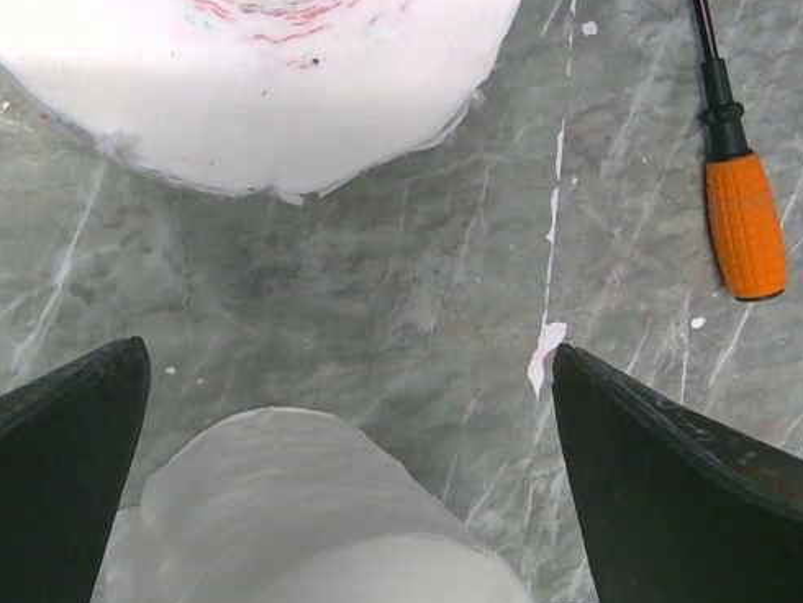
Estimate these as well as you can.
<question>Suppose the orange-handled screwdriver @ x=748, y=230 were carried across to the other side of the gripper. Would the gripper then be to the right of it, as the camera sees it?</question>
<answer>yes</answer>
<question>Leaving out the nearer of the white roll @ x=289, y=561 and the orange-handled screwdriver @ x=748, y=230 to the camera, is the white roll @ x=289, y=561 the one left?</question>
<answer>no</answer>
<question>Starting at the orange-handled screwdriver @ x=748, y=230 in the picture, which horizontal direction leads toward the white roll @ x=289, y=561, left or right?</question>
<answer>left</answer>
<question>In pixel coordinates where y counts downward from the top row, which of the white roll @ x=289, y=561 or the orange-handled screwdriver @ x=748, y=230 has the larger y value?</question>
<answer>the white roll</answer>
